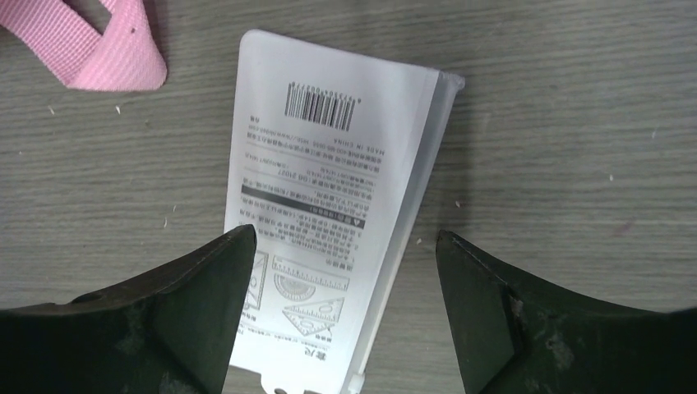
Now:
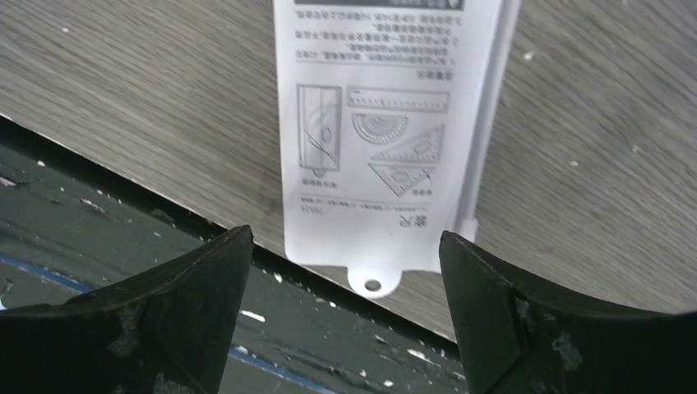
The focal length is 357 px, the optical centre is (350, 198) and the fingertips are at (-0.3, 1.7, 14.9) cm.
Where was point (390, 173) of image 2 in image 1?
[298, 320]
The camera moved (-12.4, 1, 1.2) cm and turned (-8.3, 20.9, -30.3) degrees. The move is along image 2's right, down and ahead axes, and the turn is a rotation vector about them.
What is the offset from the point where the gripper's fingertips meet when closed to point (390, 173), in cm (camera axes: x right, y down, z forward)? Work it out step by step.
Same point in image 1: (298, 320)
Lens distortion: small
Corrected for the turn = (298, 320) rotated by (8.3, -20.9, 30.3) degrees = (110, 197)
Shift in x = 110 - 390 = -280 px
Pixels from centre = 110 - 350 = -240 px
Depth = (focal length * move right - pixels from centre * move ahead) / shift = (357 * (-12.4) - (-240) * 1.2) / (-280) = (-4426.8 - (-288)) / (-280) = -4138.8 / (-280) = 14.8 cm
Right of the camera = (x - centre x) * depth / focal length = (390 - 350) * 14.8 / 357 = 1.7 cm
Down from the camera = (y - centre y) * depth / focal length = (173 - 198) * 14.8 / 357 = -1.0 cm
Offset = (right, down, depth) - fingertips = (1.7, -1.0, 14.8) - (-0.3, 1.7, 14.9) = (2.0, -2.7, -0.1) cm
Between the fingers? no
